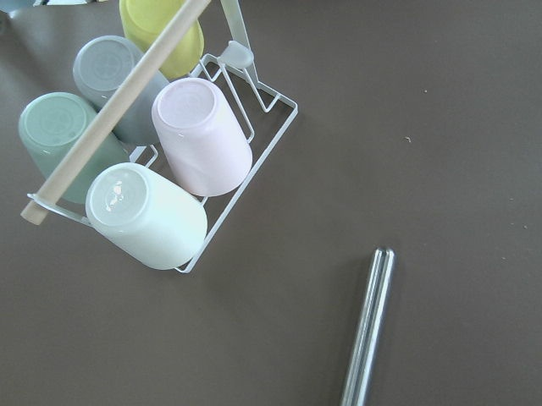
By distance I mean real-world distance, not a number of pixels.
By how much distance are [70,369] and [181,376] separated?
0.119 metres

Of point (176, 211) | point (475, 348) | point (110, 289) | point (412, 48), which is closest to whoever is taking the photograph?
point (176, 211)

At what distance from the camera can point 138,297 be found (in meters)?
0.422

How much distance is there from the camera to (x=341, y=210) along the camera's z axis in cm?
42.6

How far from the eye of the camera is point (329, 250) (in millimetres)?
417

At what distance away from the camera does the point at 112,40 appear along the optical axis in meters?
0.312

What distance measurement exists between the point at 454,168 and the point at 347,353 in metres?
0.227

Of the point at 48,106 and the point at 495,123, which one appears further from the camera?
the point at 495,123

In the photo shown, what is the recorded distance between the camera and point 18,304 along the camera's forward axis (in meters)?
0.431

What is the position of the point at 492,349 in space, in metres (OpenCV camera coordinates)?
(0.215, 0.141, 0.382)

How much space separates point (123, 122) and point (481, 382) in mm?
411

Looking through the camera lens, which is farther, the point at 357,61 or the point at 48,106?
the point at 357,61

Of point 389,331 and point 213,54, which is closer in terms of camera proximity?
point 389,331

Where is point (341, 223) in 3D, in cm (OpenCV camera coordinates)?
(7.5, 2.0, 42.3)

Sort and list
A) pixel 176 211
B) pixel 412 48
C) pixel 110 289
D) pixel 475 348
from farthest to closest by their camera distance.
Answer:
pixel 412 48 > pixel 110 289 > pixel 475 348 > pixel 176 211

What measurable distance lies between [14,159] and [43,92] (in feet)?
0.299

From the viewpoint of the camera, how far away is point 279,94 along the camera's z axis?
0.452 meters

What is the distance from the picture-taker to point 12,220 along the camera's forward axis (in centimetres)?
45.4

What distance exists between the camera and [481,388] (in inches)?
14.75

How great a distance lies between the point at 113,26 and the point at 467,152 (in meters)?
0.458

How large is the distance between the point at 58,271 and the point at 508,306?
1.554 ft

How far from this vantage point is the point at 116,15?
0.510 meters

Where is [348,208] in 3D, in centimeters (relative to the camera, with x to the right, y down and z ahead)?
(8.3, 0.3, 42.6)
